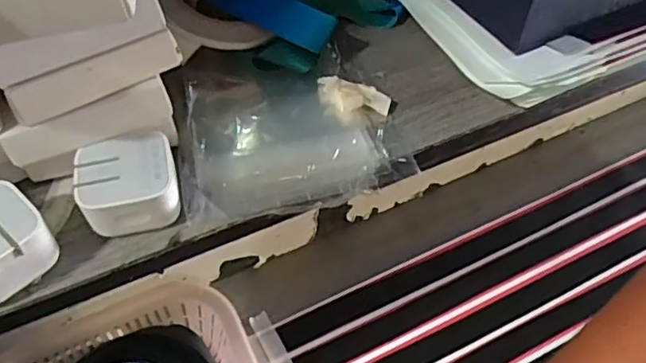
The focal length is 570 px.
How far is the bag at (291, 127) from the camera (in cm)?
32.8
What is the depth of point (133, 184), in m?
0.274
